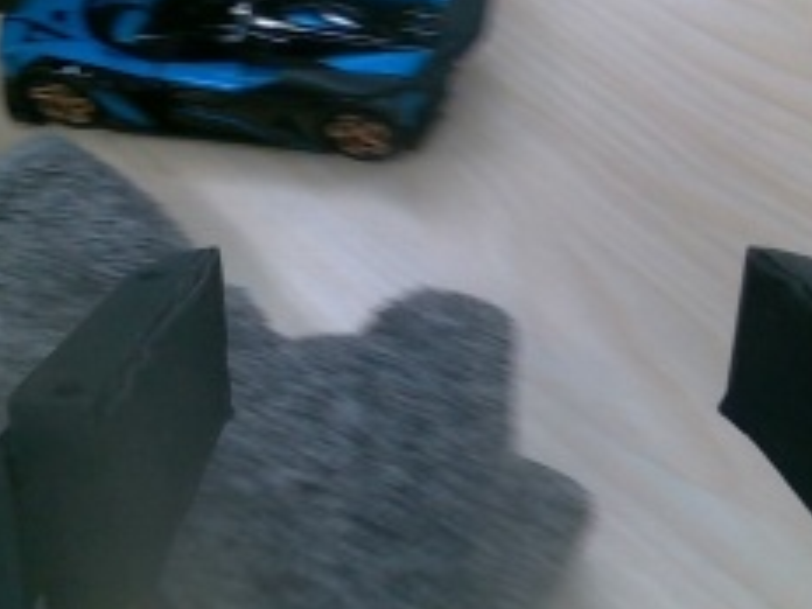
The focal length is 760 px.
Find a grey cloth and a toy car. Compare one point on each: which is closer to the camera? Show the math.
Grey cloth: pixel (376, 537), depth ≈ 13.8 cm
Toy car: pixel (197, 36), depth ≈ 21.4 cm
Compare the depths: 13.8 < 21.4
Answer: grey cloth
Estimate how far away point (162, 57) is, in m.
0.21
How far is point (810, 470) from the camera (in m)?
0.08
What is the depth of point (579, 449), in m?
0.17
